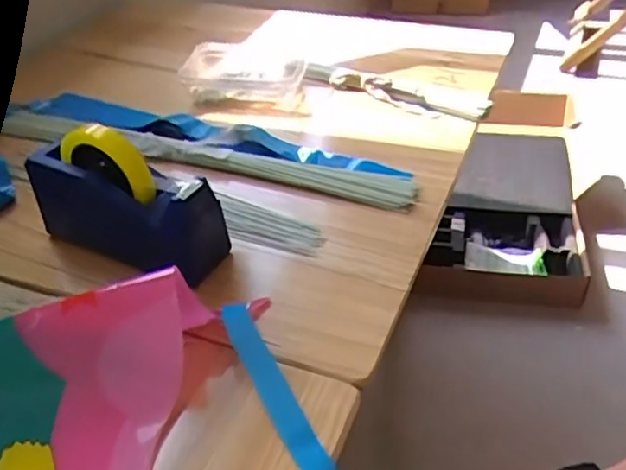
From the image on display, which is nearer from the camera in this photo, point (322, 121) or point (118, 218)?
point (118, 218)

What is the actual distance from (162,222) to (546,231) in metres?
0.97

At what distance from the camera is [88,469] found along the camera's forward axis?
466mm

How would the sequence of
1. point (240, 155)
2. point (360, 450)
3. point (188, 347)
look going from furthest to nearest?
point (360, 450)
point (240, 155)
point (188, 347)

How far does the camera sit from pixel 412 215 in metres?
0.69

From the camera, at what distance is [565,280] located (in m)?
1.19

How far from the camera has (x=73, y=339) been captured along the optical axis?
50.6 cm

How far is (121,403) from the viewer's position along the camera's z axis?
1.628 feet

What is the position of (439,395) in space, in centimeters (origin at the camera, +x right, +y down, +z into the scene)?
(23.5, 29.7, 116.9)

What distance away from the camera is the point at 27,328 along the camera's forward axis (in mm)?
505

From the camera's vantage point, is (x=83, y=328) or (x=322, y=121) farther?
(x=322, y=121)

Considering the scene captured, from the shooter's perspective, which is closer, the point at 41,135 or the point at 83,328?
the point at 83,328

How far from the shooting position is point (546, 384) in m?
1.18

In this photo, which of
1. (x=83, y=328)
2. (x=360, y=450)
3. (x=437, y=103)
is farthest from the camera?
(x=360, y=450)

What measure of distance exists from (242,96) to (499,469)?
2.590 ft

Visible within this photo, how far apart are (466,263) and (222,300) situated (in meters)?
0.81

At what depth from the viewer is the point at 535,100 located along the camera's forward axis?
56.58 inches

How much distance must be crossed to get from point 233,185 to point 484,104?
0.34 meters

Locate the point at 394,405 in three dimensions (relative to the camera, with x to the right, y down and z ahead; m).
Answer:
(0.148, 0.310, 1.147)

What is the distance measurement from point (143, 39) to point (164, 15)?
0.09 m

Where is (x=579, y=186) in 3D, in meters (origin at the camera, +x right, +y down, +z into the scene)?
(0.673, -0.123, 1.593)

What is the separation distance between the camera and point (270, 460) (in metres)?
0.47

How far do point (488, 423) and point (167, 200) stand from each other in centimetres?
82.5
